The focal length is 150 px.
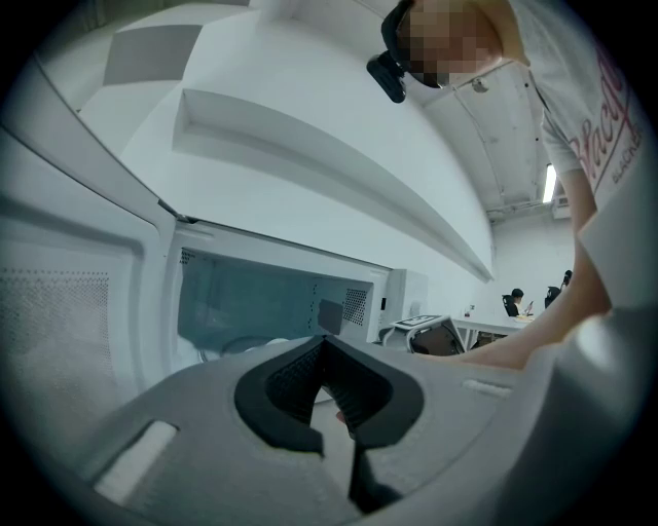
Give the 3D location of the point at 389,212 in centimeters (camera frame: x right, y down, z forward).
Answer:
(36.2, -28.3, 82.5)

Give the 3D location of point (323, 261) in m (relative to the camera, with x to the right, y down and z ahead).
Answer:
(-0.003, 0.000, 0.215)

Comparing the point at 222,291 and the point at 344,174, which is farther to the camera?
the point at 344,174

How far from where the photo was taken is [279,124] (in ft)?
1.407

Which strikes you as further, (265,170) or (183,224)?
(265,170)

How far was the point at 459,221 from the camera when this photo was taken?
43.22 inches

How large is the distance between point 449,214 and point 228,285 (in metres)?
1.407

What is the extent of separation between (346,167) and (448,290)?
1412 millimetres

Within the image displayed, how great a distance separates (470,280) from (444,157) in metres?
1.664

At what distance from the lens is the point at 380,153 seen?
59.1 cm

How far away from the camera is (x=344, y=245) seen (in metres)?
0.656

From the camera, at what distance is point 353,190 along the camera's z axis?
70.1 cm

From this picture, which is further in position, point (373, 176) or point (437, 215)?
point (437, 215)

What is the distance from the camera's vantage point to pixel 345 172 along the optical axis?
2.168 feet

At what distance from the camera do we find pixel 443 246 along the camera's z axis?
3.957 ft

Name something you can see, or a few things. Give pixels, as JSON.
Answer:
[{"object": "open door", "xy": [62, 308]}, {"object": "desk", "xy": [494, 322]}]

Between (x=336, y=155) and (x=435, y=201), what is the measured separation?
28.07 inches

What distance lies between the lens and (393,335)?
168 mm
